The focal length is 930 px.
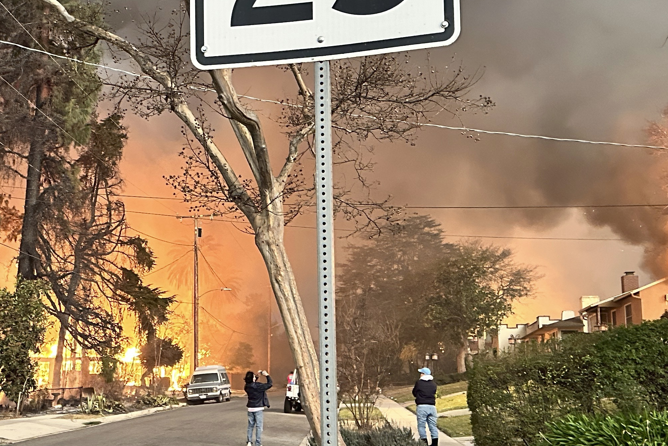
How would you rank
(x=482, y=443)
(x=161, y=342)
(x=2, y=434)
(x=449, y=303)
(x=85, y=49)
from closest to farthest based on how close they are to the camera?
1. (x=85, y=49)
2. (x=482, y=443)
3. (x=2, y=434)
4. (x=161, y=342)
5. (x=449, y=303)

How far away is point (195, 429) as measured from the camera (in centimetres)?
2627

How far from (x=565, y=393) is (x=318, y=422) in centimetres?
1142

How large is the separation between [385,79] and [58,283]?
3375 centimetres

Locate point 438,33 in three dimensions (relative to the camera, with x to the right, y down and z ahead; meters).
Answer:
(0.28, -0.51, 2.55)

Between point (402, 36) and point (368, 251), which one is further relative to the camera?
point (368, 251)

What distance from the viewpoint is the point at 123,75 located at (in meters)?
10.6

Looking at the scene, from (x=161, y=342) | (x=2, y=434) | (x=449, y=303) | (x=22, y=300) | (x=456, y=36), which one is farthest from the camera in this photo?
(x=449, y=303)

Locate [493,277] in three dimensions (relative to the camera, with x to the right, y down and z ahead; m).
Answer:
(11.88, 4.12, 71.67)

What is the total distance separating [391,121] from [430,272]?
6179cm

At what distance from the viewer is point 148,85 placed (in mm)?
9565

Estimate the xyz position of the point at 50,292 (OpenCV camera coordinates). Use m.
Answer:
(-12.44, 3.07, 40.04)

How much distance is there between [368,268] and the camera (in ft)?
226

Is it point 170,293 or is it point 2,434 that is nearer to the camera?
point 2,434

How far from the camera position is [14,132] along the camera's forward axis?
4123 cm

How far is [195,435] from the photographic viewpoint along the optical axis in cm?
2402

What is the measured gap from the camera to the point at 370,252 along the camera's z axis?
236 ft

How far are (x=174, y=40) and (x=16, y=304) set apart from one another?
93.6 ft

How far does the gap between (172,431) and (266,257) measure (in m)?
20.2

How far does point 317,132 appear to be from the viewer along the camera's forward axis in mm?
2743

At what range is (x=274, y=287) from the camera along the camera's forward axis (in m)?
6.37

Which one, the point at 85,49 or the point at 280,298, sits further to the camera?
the point at 85,49

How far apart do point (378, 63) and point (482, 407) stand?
31.6ft
